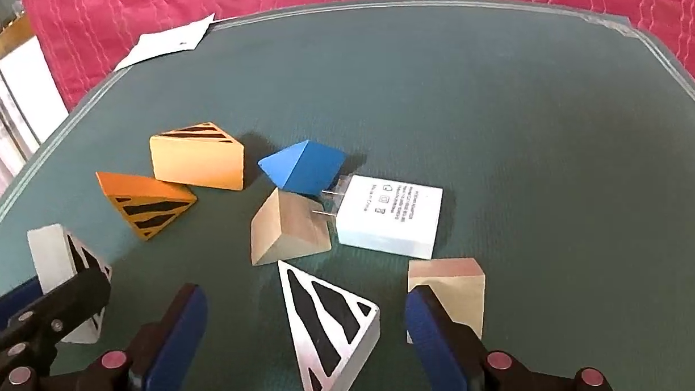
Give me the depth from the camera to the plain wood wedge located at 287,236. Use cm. 15.2 cm
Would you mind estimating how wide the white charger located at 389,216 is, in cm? 4.3 cm
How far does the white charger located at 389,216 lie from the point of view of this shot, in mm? 142 mm
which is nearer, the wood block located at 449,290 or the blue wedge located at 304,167 the wood block
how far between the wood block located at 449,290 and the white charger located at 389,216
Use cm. 4.0 cm
